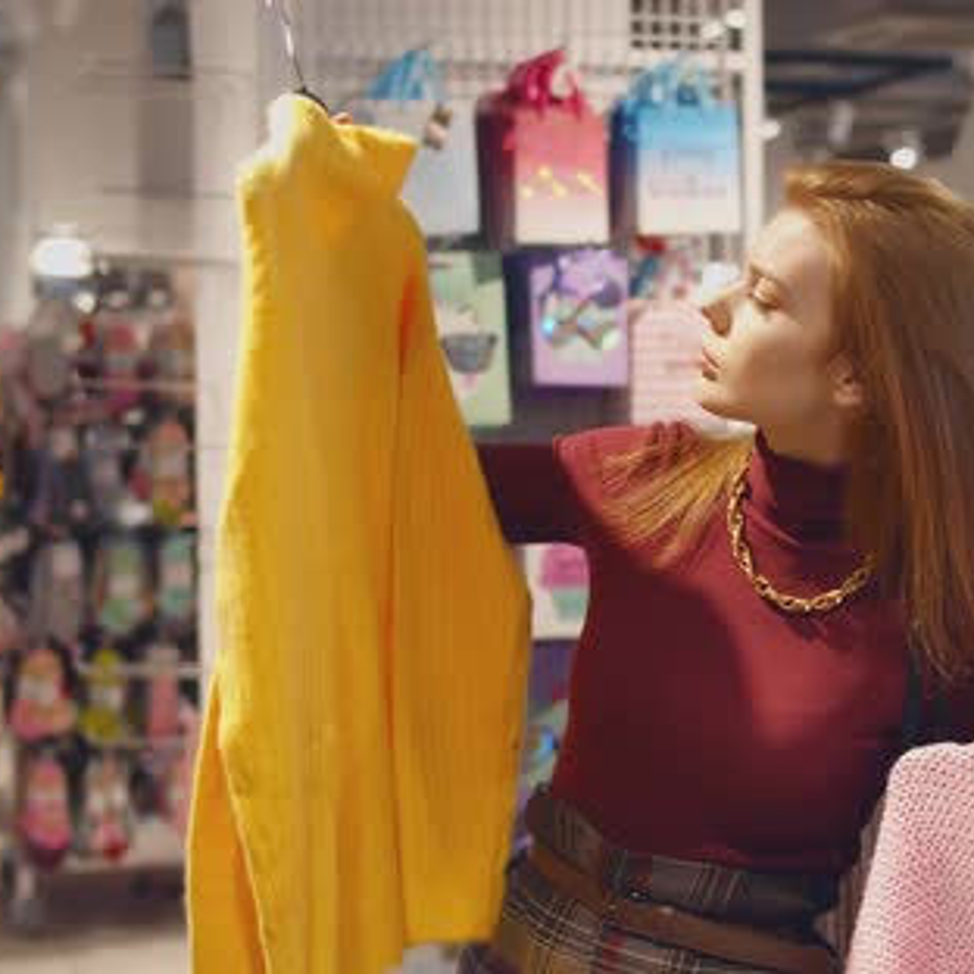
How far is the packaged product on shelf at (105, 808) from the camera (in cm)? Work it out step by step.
Opposite edges: (113, 755), (101, 860)
Real size ≈ 25.4 cm
Size in pixels = √((113 - 101)² + (860 - 755)²) = 106 px
Focal length ≈ 2120 px
Depth = focal length · real size / size in pixels = 2120 · 25.4 / 106 = 508.0 cm
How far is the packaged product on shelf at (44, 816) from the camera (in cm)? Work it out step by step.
Opposite edges: (36, 754), (48, 865)
Real size ≈ 26.2 cm
Size in pixels = √((48 - 36)² + (865 - 754)²) = 112 px
Depth = focal length · real size / size in pixels = 2120 · 26.2 / 112 = 495.9 cm
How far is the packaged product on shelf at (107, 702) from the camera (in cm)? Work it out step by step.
Opposite edges: (102, 646), (105, 745)
Real size ≈ 23.2 cm
Size in pixels = √((105 - 102)² + (745 - 646)²) = 99 px
Depth = focal length · real size / size in pixels = 2120 · 23.2 / 99 = 496.8 cm
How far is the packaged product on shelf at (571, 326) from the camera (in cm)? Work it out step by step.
Opposite edges: (578, 247), (577, 387)
Real size ≈ 26.6 cm
Size in pixels = √((578 - 577)² + (387 - 247)²) = 140 px
Depth = focal length · real size / size in pixels = 2120 · 26.6 / 140 = 402.8 cm
